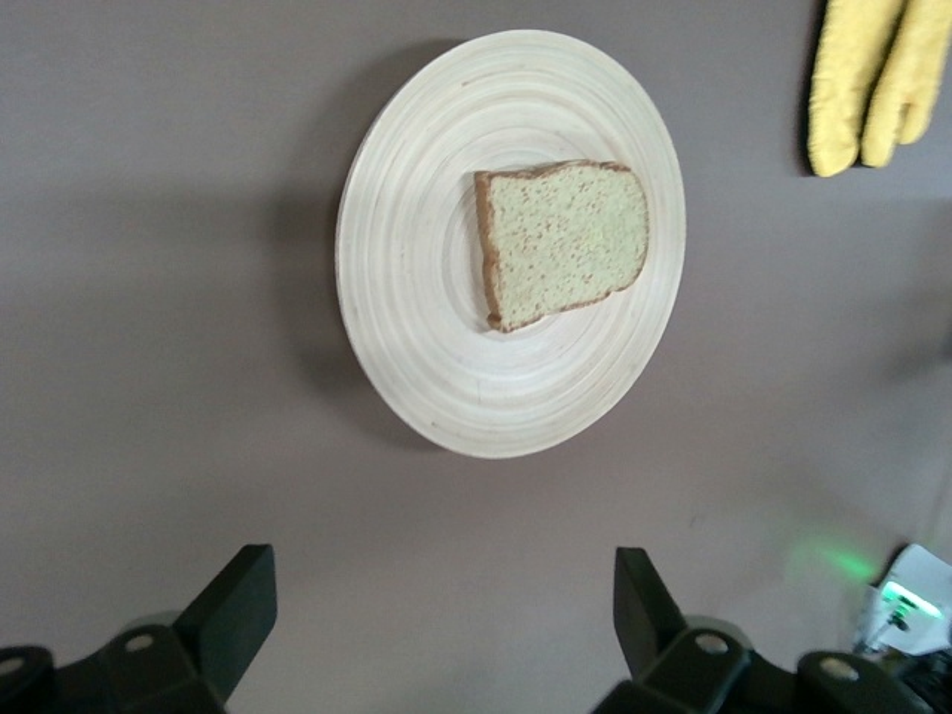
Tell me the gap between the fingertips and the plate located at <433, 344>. Estimated at 262 millimetres.
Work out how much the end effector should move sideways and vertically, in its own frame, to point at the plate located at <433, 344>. Move the gripper 24 millimetres to the left and 54 millimetres up.
